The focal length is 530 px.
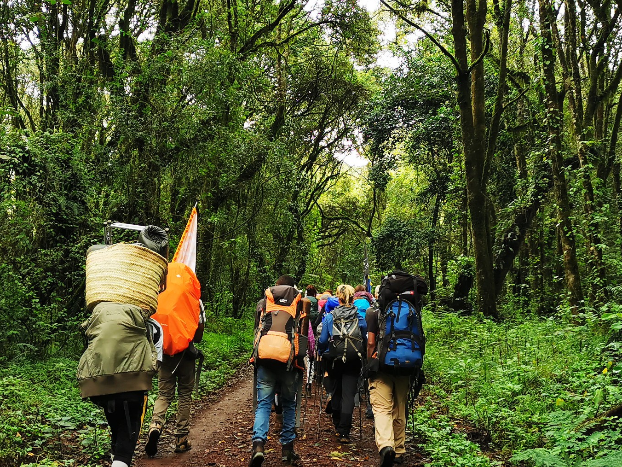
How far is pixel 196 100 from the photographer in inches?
473

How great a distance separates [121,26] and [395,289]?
10356 millimetres

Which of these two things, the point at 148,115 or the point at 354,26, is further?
the point at 354,26

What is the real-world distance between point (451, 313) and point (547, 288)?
4.21 m

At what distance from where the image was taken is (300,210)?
81.6 ft

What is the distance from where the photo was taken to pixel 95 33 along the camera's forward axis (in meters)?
12.0

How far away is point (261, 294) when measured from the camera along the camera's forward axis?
2506 cm

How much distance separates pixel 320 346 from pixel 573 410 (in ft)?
11.1

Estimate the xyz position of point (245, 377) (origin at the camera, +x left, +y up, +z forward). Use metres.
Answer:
(1.80, -3.92, 14.29)

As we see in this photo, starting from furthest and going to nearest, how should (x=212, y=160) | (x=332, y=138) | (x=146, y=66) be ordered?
(x=332, y=138) > (x=212, y=160) > (x=146, y=66)

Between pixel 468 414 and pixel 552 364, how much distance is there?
198 centimetres

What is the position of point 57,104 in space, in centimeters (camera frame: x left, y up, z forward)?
(539, 275, 1091)

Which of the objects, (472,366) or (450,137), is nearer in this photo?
(472,366)

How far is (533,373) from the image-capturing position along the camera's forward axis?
811 cm

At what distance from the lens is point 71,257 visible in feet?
31.6

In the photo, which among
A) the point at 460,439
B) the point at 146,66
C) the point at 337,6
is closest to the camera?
the point at 460,439

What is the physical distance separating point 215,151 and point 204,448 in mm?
7594

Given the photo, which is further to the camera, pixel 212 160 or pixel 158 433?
pixel 212 160

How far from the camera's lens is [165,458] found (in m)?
6.38

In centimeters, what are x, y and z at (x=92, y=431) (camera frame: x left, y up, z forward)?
(278, -252, 646)

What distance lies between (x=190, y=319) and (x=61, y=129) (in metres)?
6.18

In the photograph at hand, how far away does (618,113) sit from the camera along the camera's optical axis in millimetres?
15306

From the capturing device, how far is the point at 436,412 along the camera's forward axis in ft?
27.6
